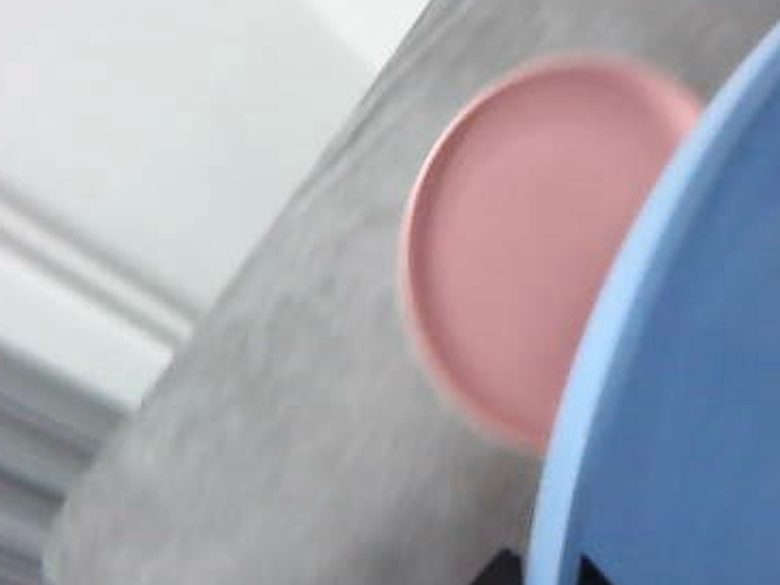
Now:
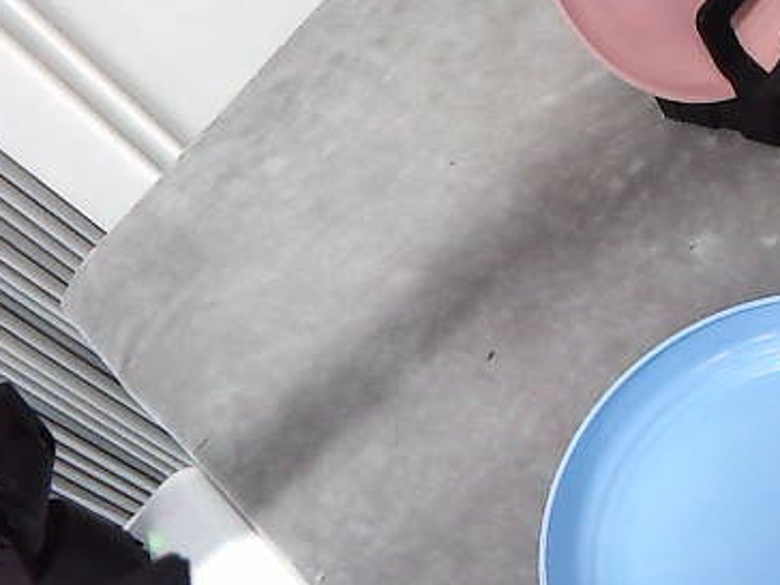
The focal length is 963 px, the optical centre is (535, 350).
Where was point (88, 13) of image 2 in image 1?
[55, 193]
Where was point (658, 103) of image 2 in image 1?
hidden
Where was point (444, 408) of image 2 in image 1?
out of view
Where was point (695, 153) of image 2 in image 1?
hidden
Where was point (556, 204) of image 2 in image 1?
[491, 511]
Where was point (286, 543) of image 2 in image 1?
out of view
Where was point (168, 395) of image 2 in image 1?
out of view
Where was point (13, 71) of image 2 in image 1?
out of view
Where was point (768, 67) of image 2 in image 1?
hidden
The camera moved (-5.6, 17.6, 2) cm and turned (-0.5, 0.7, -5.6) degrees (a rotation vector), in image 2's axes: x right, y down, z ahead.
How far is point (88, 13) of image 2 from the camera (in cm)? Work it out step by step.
Same point in image 1: (55, 193)
Lens distortion: small
Corrected for the turn = (55, 193) rotated by (0.5, -0.7, 5.6) degrees = (58, 136)
Shift in y = 136 - 13 = 123 px
Pixels from centre = 136 - 350 = -214 px
Depth = (focal length * move down - pixels from centre * move ahead) / shift = (963 * 17.6 - (-214) * 2) / 123 = (16948.8 - (-428)) / 123 = 17376.8 / 123 = 141.3 cm
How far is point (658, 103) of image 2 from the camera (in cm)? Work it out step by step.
Same point in image 1: hidden, so can't triangulate
Estimated depth ≈ 55.7 cm
